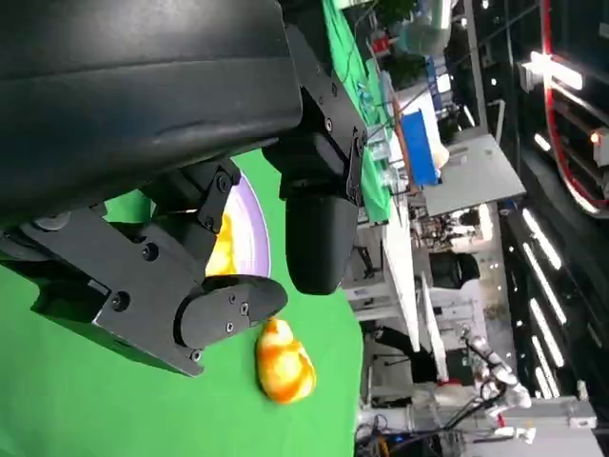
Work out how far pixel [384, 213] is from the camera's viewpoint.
109.5 cm.
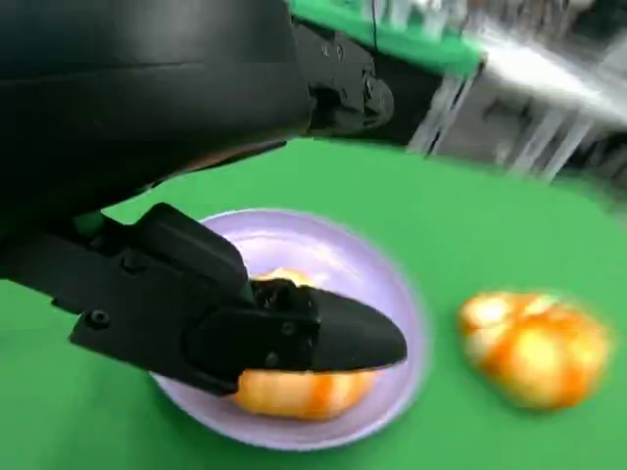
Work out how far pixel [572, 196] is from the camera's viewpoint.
57.1 cm.
